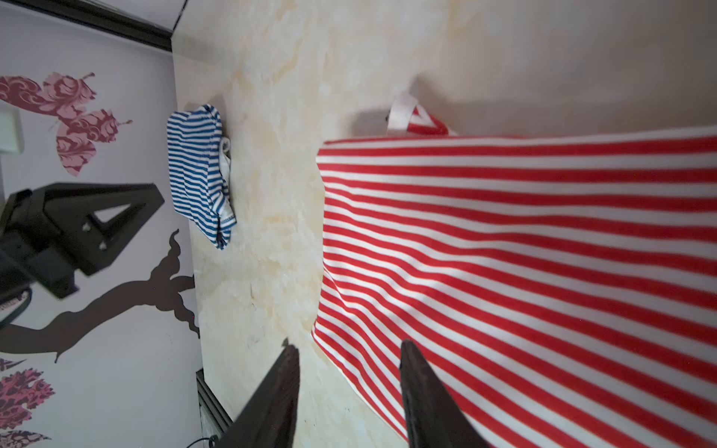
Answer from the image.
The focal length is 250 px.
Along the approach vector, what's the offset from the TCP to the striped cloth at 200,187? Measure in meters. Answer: About 0.30 meters
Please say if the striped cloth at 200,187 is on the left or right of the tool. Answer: Left
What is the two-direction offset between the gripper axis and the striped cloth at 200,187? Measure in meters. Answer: Left 0.22 meters; down 0.05 meters
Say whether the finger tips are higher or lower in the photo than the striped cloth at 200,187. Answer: Lower
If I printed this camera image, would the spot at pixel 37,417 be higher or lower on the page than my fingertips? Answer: Lower
